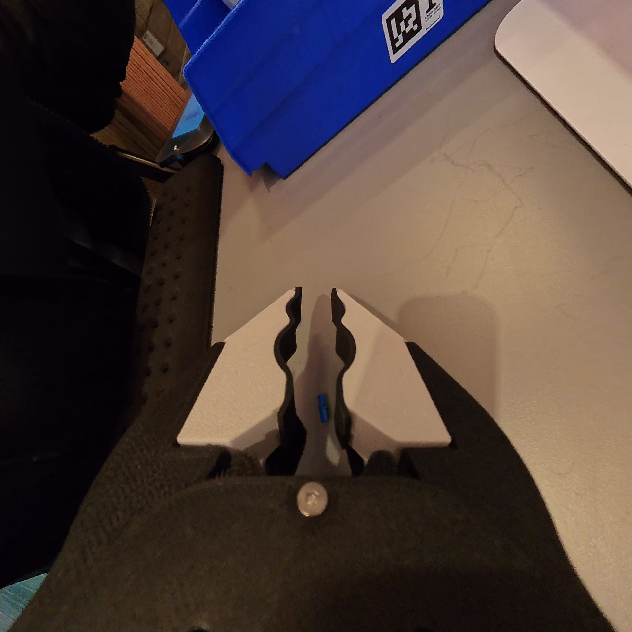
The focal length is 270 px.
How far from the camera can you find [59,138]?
244 mm

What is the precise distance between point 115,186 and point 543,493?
416mm

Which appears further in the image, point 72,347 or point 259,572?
point 72,347

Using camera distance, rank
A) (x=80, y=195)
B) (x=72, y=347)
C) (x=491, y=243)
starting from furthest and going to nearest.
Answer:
1. (x=80, y=195)
2. (x=72, y=347)
3. (x=491, y=243)

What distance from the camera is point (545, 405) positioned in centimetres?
11.3

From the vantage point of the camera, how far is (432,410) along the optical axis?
0.07 metres

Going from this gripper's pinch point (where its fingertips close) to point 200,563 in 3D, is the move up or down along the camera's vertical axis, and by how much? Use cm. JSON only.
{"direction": "down", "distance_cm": 5.4}

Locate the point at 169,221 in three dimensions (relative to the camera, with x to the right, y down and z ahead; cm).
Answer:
(-15.8, -10.2, 28.6)

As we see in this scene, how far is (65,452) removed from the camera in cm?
20.0

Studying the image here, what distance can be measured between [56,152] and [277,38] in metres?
0.23

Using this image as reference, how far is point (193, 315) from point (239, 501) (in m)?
0.20

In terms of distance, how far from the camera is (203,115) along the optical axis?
1.049ft

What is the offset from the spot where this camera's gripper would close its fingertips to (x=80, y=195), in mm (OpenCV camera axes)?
(-230, -102, 106)

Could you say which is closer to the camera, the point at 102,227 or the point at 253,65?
the point at 253,65

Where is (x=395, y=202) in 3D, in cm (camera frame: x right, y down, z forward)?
(5.4, -7.6, 17.9)

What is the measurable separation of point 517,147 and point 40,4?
0.46 meters

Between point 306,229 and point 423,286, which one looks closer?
point 423,286

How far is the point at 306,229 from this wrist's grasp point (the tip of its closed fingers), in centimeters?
8.2

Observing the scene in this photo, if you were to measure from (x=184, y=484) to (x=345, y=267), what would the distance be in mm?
154

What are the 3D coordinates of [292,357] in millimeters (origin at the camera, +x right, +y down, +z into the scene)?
(-16, 29, 184)

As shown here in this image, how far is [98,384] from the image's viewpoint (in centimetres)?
22.3

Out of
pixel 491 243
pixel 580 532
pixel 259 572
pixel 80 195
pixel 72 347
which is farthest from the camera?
pixel 80 195

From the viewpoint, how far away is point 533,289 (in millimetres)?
127

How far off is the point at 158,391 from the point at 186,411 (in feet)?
0.57

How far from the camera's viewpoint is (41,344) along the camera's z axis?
7.59 inches

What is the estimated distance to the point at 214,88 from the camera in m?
0.17

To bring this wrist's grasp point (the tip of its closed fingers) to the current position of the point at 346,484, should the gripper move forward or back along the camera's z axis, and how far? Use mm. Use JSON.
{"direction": "back", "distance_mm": 101}
